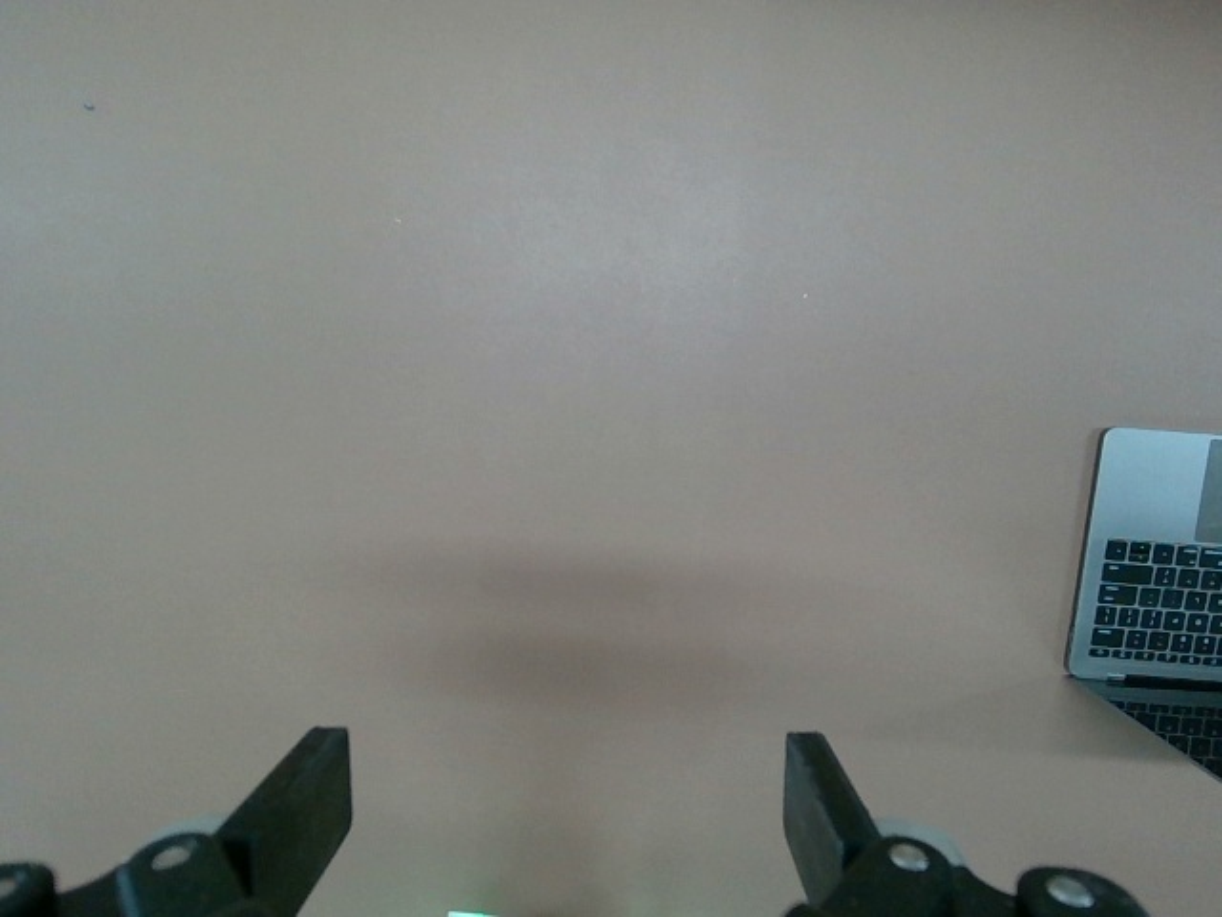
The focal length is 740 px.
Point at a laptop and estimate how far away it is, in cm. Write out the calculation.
Pixel: (1142, 648)
Opposite edges: (1143, 430), (1143, 725)
Size in pixels = 725 - 430 = 295 px
True size ≈ 22.9 cm
Distance from the camera = focal length · true size / size in pixels = 740 · 22.9 / 295 = 57.4 cm
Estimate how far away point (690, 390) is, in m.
0.600
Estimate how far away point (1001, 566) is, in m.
0.611
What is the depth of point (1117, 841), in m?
0.637
